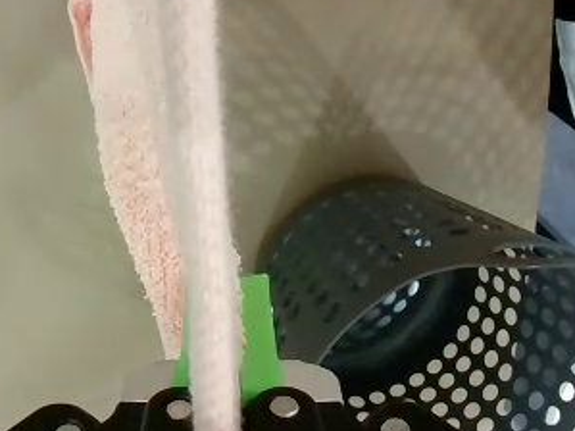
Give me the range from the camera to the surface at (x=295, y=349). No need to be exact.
roughly 0.42 m

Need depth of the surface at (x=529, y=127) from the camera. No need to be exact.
roughly 0.60 m

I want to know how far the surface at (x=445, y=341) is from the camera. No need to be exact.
roughly 0.62 m

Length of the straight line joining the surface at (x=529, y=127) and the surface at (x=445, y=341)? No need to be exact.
roughly 0.21 m

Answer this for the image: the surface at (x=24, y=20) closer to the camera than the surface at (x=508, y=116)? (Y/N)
Y

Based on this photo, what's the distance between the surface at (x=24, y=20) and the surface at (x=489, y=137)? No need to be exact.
roughly 0.39 m

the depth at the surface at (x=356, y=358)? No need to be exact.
roughly 0.64 m

